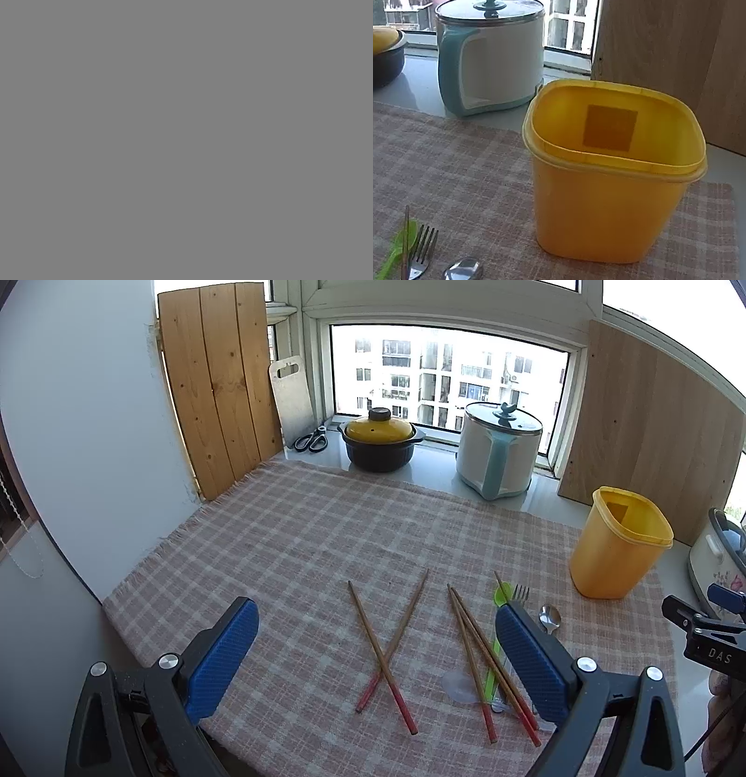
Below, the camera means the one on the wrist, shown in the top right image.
Between the green plastic spoon located at (392, 257) and the empty yellow container located at (612, 175), the one that comes first in depth is the empty yellow container.
A gripper closing on the empty yellow container located at (612, 175) needs an opening of about 120 mm.
The maximum extent of the empty yellow container located at (612, 175) is roughly 171 mm.
